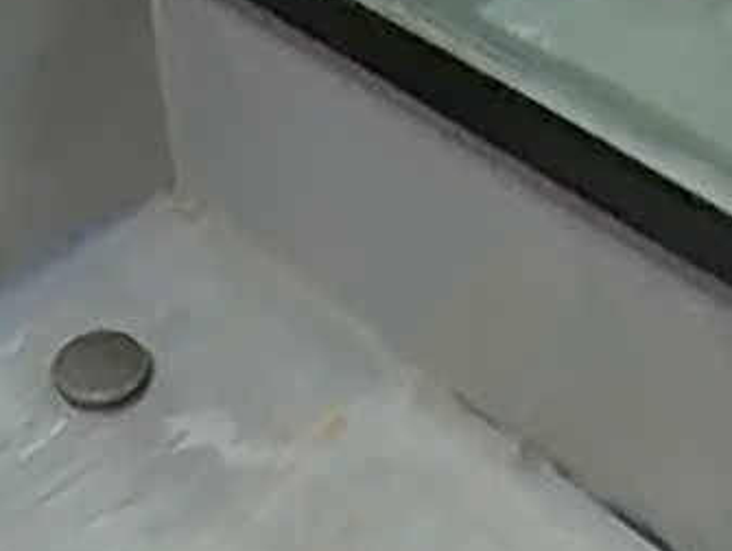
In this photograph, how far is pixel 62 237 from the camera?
2.163ft

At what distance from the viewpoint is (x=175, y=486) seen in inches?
23.01

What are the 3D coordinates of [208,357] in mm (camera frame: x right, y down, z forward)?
(-59, 31, 628)

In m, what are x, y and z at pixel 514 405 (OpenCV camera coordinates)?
(0.053, 0.046, 0.600)

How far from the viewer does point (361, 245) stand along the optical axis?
25.05 inches

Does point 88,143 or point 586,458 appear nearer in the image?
point 586,458

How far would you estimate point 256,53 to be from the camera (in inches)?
24.98

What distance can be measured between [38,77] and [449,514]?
217mm

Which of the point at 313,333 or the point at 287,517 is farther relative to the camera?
the point at 313,333

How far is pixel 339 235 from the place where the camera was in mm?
642

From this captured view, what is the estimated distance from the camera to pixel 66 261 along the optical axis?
66.0 cm

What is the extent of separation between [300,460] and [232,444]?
0.083 feet

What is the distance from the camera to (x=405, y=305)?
62.6cm

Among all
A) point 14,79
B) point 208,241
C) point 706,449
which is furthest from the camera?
point 208,241

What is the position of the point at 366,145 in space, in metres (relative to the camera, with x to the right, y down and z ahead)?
(0.000, -0.048, 0.626)

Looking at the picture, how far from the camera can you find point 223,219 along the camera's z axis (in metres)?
0.68

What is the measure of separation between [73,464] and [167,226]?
0.12 m

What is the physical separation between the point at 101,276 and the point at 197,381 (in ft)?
0.22

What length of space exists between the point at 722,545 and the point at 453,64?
177 millimetres

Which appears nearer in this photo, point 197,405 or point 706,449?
point 706,449

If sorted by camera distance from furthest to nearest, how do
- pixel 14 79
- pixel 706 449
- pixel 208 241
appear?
1. pixel 208 241
2. pixel 14 79
3. pixel 706 449

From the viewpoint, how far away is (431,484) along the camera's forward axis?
0.58 metres
